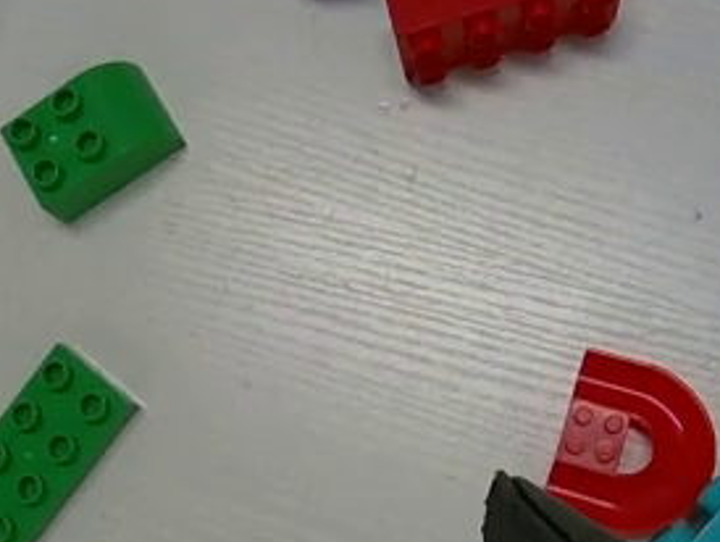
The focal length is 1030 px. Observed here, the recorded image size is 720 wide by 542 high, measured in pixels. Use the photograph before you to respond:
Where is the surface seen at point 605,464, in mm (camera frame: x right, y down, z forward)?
(66, 53, 282)

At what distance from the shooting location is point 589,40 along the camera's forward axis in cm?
32.0

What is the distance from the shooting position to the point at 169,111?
336 millimetres

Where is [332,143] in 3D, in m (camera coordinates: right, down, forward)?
(-0.009, -0.039, 0.325)

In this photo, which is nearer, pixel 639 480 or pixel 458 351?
pixel 639 480

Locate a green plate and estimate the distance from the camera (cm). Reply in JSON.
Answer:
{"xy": [40, 451], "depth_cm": 30.7}

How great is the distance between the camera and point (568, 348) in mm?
300

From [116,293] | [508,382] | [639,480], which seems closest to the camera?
[639,480]

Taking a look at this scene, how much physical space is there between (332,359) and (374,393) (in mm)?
16

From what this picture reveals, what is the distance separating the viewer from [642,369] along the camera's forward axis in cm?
28.6

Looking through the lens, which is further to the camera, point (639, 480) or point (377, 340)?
point (377, 340)

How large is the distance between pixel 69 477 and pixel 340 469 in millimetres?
83

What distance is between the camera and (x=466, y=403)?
0.30 metres

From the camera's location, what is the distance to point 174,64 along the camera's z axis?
339mm

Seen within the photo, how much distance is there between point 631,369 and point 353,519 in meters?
0.09

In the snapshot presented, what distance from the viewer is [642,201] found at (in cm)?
30.7

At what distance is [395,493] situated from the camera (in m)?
0.30

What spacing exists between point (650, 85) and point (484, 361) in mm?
93

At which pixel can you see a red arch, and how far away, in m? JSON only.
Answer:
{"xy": [634, 445], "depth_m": 0.287}
